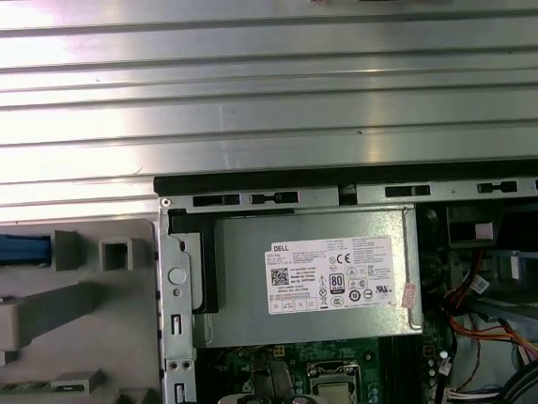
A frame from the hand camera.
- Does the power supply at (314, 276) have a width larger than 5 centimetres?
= yep
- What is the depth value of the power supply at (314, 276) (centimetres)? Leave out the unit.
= 22.2
